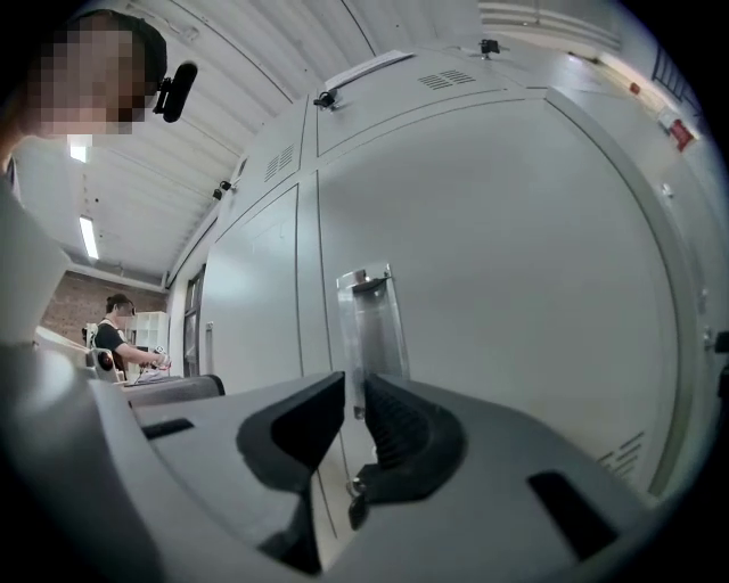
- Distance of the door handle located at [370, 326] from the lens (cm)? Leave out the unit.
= 12.3
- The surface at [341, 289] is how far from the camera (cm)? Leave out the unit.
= 12.9
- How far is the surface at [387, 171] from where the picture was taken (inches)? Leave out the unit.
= 5.1
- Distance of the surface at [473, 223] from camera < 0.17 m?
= yes
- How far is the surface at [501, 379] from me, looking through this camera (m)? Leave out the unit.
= 0.071
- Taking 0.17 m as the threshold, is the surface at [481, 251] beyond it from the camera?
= no
